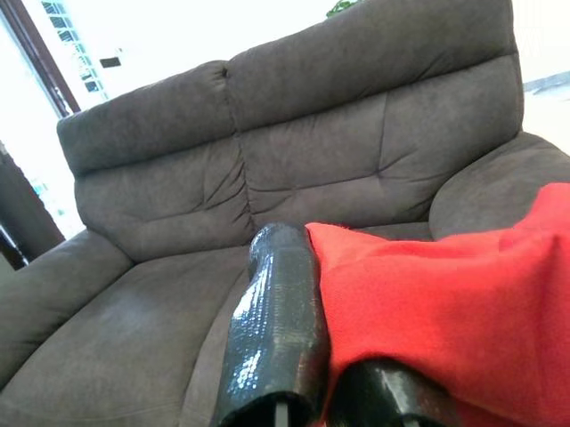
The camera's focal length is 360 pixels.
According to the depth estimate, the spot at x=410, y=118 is 83.4 cm from the camera.
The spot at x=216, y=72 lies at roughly 99.6 cm from the camera.
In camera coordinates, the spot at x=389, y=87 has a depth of 85.4 cm.
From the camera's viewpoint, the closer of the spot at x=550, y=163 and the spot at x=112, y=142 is the spot at x=550, y=163.
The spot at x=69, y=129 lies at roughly 119.0 cm from the camera.
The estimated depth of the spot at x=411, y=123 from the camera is 83.3 cm.
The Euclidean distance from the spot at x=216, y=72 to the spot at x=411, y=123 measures 54.2 cm.
